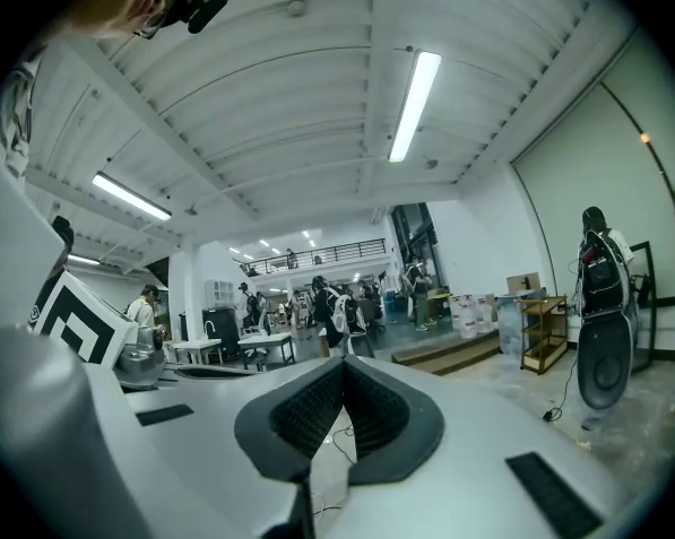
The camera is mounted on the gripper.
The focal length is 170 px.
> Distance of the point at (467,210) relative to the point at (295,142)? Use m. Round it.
3.01
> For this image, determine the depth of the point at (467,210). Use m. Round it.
2.57
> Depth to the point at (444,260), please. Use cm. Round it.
359
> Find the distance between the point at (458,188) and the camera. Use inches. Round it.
103
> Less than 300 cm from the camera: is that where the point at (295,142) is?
yes
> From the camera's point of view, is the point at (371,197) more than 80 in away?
yes
